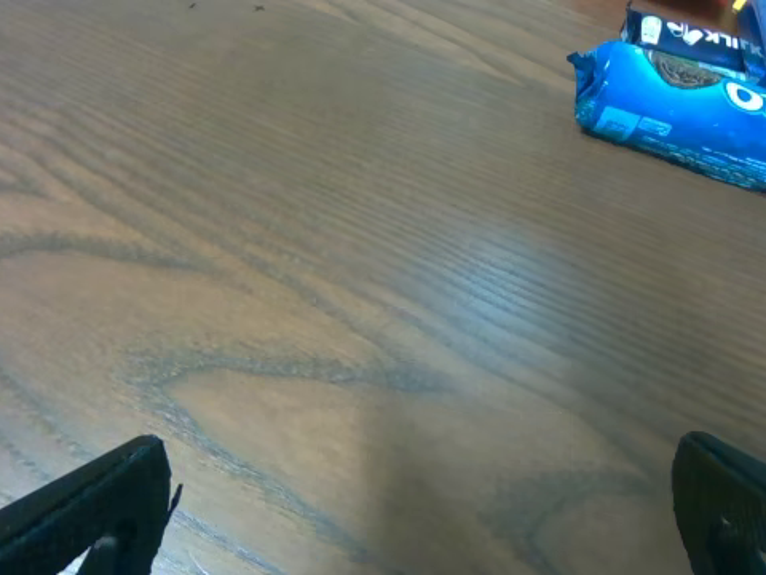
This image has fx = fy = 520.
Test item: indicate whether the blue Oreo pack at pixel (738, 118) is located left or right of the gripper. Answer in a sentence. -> Relative to the gripper, the blue Oreo pack at pixel (738, 118) is on the right.
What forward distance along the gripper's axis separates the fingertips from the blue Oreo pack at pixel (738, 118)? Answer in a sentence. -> Ignoring sideways offset, the blue Oreo pack at pixel (738, 118) is ahead of the fingertips along the tool axis by 0.174 meters.
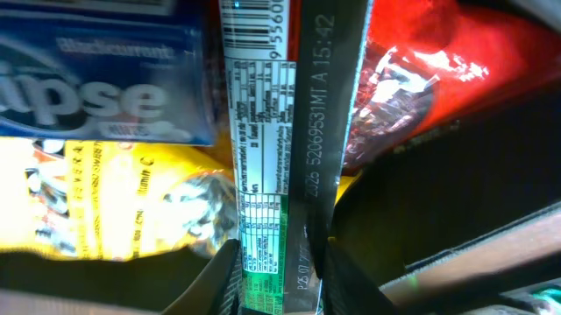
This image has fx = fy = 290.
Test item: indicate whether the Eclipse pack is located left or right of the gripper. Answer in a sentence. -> Relative to the gripper, the Eclipse pack is on the left.
